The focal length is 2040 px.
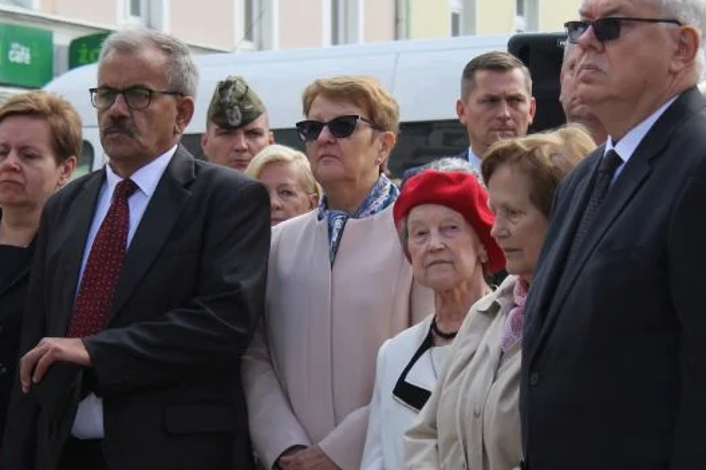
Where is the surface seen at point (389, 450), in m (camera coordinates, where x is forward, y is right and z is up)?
(5.32, 0.09, -0.56)

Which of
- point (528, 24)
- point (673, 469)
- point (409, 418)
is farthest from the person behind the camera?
point (528, 24)

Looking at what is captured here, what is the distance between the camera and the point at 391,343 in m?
5.47

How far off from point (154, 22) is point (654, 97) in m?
19.1

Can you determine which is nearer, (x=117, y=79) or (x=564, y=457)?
(x=564, y=457)

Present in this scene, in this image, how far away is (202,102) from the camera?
13676mm

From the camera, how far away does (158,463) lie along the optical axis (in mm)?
5443

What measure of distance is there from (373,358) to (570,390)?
173cm

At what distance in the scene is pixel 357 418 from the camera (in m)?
5.67

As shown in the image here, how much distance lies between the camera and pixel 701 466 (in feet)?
13.0

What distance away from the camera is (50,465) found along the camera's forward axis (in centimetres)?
545

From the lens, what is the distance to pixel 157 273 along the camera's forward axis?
560 centimetres

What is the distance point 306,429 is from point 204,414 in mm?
330

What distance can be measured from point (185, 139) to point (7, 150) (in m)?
7.76

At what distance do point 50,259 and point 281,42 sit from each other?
19.7 meters

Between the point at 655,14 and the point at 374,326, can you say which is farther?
the point at 374,326

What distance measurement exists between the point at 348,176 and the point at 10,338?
1101mm

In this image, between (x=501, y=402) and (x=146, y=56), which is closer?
(x=501, y=402)

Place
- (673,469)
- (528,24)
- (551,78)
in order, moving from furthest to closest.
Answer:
1. (528,24)
2. (551,78)
3. (673,469)

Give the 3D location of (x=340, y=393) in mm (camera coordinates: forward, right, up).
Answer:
(5781, -34, -448)

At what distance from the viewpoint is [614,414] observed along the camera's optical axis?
408cm

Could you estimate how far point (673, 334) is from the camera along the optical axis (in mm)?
4101

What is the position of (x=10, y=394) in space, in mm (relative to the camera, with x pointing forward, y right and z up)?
(5923, -996, -463)
